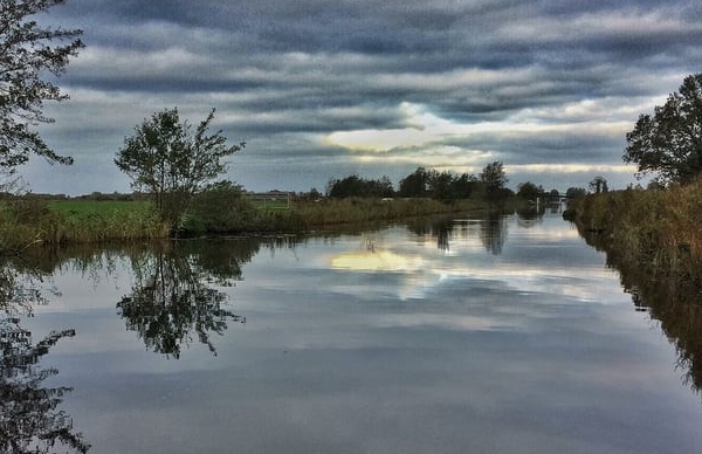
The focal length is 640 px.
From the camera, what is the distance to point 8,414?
557cm

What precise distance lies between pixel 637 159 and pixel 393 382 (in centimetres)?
5402

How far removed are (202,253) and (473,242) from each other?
1296cm

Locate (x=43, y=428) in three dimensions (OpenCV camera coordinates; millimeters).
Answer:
(-2587, 1701, 5250)

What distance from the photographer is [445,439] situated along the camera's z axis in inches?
201

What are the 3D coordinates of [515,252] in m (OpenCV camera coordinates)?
(6.07, 0.94, 24.20)

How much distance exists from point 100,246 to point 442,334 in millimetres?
19612

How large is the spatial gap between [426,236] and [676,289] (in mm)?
20536

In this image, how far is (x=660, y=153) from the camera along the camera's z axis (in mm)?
53067

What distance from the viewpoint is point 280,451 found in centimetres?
480

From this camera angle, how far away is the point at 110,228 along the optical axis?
27407 mm

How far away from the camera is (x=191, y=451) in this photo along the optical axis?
15.7ft

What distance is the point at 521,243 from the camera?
28.8m

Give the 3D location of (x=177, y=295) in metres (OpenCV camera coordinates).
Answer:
(-3.50, 1.38, 12.76)

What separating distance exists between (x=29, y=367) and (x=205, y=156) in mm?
24265

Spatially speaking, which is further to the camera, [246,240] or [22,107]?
[246,240]

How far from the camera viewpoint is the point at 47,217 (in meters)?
25.4

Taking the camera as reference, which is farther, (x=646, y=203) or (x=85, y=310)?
(x=646, y=203)

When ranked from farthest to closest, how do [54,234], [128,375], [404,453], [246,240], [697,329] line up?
[246,240], [54,234], [697,329], [128,375], [404,453]

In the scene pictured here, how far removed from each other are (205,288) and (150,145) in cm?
1768

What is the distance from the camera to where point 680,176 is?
5082cm

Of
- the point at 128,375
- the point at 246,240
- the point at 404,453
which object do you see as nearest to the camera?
the point at 404,453

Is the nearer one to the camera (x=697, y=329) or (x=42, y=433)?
(x=42, y=433)
